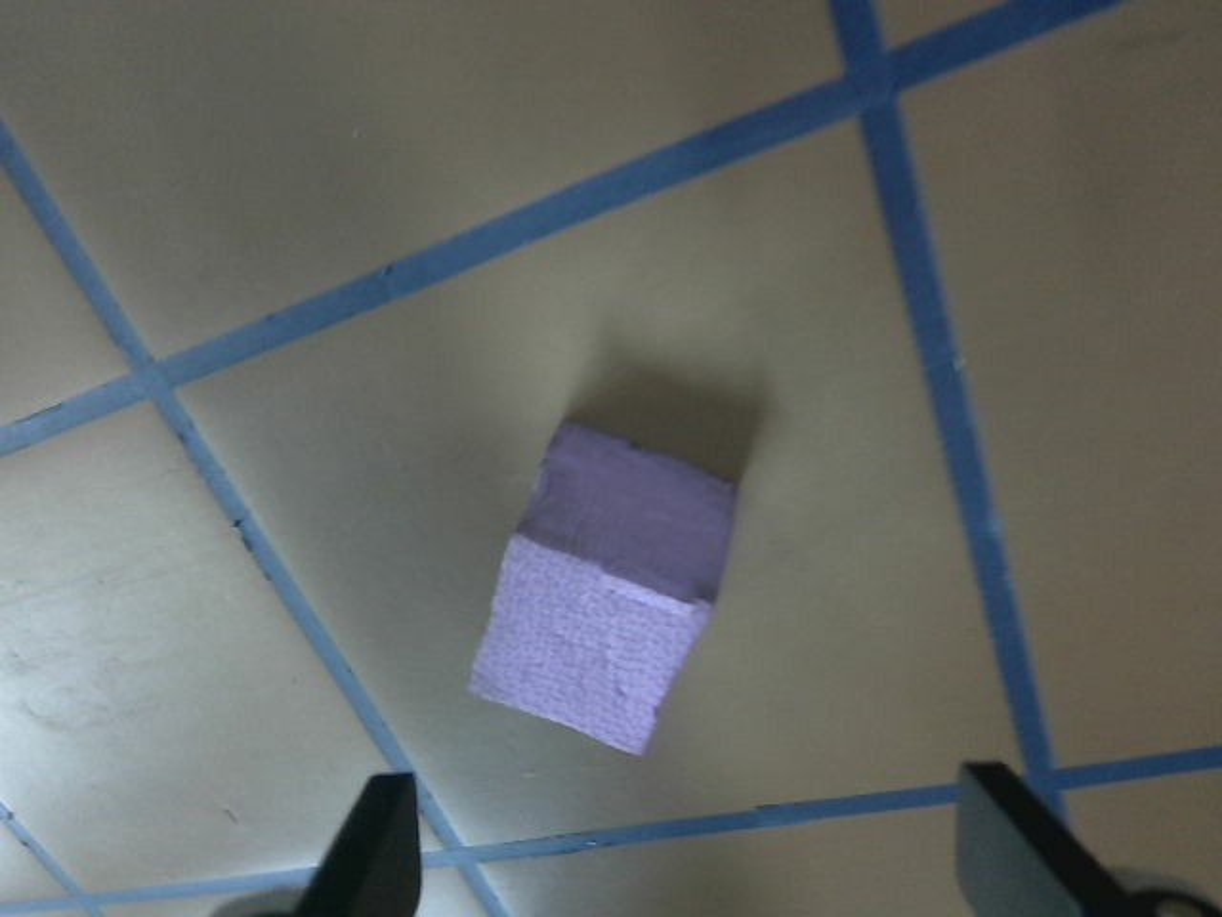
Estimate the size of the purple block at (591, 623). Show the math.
Real span ≈ 8.0 cm
Edge pixels: (555, 720), (655, 456)
Span in pixels = √((655 − 555)² + (720 − 456)²) = 282 px
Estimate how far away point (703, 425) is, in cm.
26.0
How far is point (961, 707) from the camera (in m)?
0.29
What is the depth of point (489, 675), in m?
0.24
